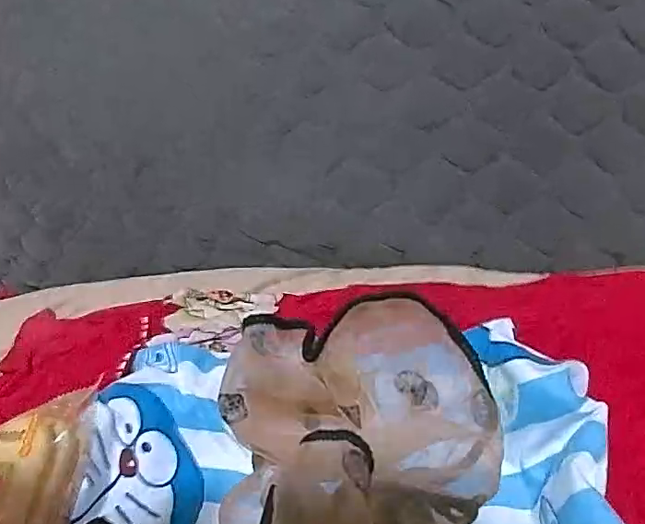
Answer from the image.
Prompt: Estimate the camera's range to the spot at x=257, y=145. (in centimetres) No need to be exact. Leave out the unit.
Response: 53

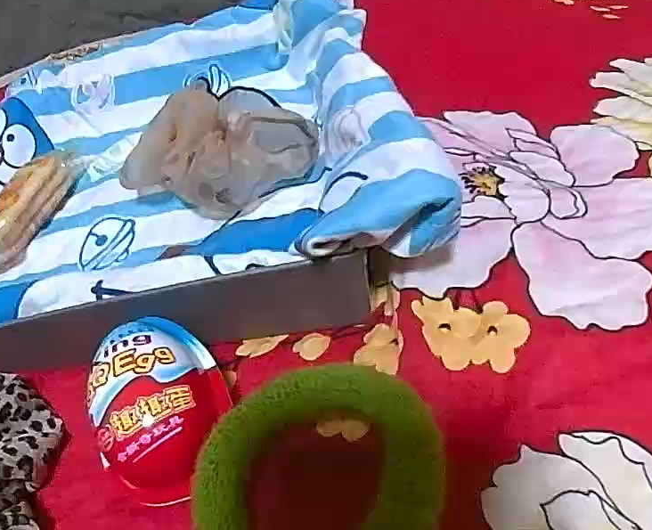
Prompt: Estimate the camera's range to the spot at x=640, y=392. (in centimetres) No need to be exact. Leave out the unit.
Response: 16

